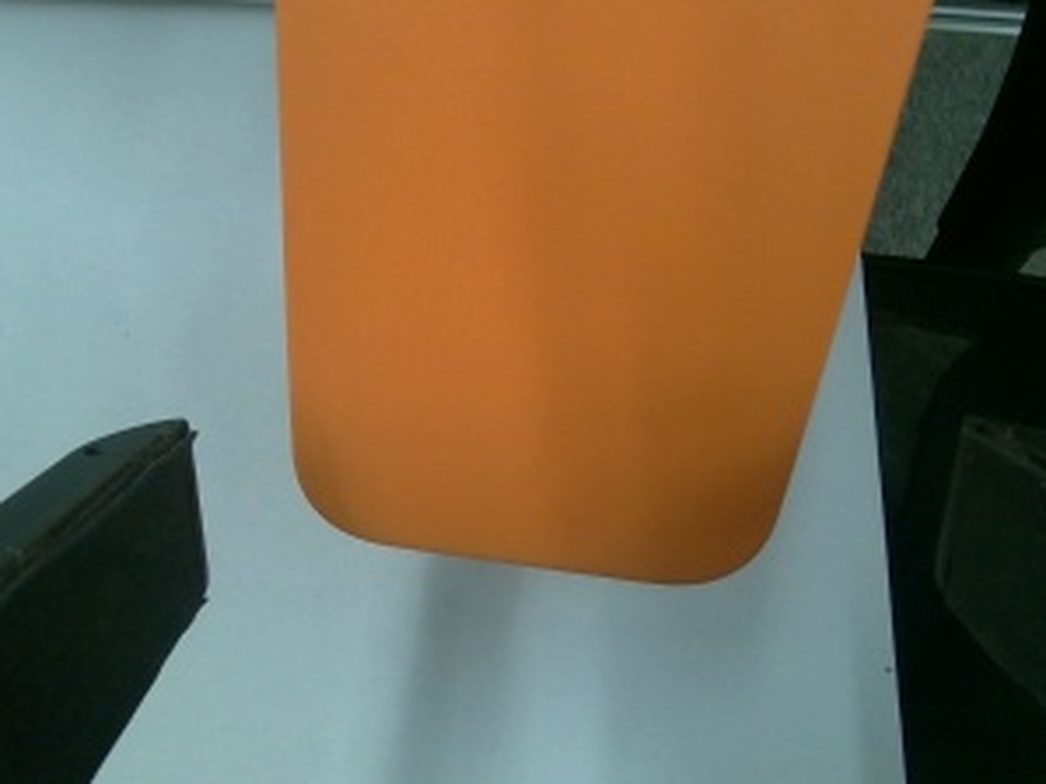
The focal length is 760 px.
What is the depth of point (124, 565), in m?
0.079
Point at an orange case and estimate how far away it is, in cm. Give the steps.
Location: (585, 148)
Endpoints: (288, 281), (844, 281)
Size in pixels = 844 − 288 = 556 px
Physical size ≈ 6.8 cm
Distance from the camera = focal length × physical size / size in pixels = 760 × 6.8 / 556 = 9.3 cm
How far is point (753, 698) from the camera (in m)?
0.168
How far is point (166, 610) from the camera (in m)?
0.088
